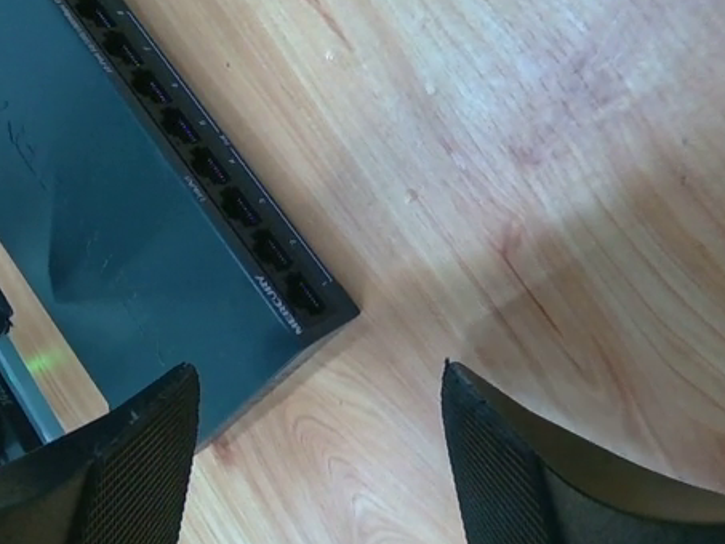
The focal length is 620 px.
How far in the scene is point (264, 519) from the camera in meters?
0.224

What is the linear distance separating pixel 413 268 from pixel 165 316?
75 millimetres

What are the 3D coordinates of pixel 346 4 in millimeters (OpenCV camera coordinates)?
(-4, -61, 143)

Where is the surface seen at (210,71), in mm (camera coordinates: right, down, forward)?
(-43, -56, 173)

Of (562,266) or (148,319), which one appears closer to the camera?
(562,266)

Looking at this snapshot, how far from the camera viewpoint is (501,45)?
0.417 ft

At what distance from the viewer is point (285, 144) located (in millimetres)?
166

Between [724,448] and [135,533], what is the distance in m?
0.113

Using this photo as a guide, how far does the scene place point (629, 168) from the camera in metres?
0.121

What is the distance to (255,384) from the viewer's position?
0.536 feet

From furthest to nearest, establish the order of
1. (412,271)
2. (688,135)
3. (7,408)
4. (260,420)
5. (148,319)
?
(7,408) > (260,420) > (148,319) > (412,271) > (688,135)

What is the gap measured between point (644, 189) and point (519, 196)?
0.024m

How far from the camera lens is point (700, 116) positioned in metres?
0.112

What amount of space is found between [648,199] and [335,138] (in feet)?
0.241

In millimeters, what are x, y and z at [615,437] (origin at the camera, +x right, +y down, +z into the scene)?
(56, 37, 139)

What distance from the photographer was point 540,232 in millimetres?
134

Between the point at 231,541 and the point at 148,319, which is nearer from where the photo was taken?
the point at 148,319

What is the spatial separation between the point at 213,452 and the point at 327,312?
0.102m

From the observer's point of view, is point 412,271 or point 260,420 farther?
point 260,420

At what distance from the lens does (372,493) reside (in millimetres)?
188

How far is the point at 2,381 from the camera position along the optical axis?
317 mm

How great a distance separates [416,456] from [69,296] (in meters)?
0.127

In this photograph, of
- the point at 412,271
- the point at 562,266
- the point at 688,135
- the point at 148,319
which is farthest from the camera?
the point at 148,319
